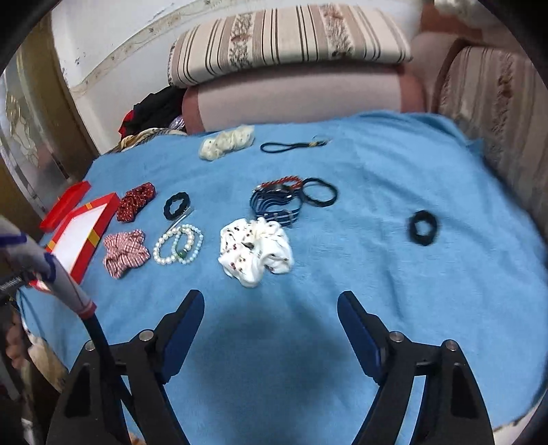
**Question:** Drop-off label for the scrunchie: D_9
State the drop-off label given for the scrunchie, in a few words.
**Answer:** The label is D_9

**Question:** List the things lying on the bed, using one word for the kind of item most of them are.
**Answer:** Scrunchies

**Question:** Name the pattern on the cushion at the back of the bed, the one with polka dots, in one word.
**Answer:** Striped

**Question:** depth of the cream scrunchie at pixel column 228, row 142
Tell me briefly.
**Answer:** Looks like 418 millimetres.

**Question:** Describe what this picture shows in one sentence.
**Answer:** Several scrunchies, hair ties and a beaded loop are spread out on a blue bed cover, with striped cushions behind them and dark gripper fingers in the foreground.

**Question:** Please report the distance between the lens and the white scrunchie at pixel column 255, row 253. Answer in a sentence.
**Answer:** The camera is 199 millimetres from the white scrunchie at pixel column 255, row 253.

